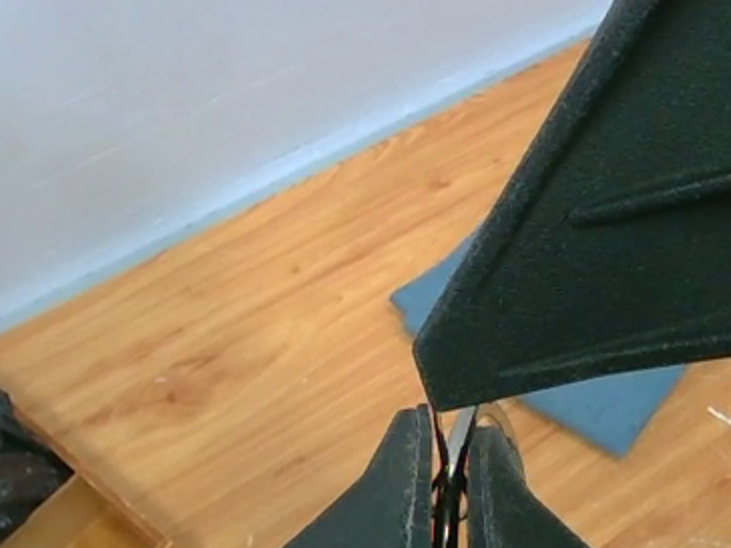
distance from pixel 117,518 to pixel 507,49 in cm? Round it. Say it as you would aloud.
fifty-seven centimetres
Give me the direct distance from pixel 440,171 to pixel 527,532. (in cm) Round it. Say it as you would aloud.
sixty-four centimetres
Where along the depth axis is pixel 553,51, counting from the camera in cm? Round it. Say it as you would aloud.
eighty centimetres
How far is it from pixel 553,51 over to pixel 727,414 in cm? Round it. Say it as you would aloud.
forty-five centimetres
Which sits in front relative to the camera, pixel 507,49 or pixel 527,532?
pixel 527,532
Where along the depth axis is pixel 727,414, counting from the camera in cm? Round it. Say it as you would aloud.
forty-nine centimetres
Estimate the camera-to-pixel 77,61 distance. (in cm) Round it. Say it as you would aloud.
sixty-two centimetres
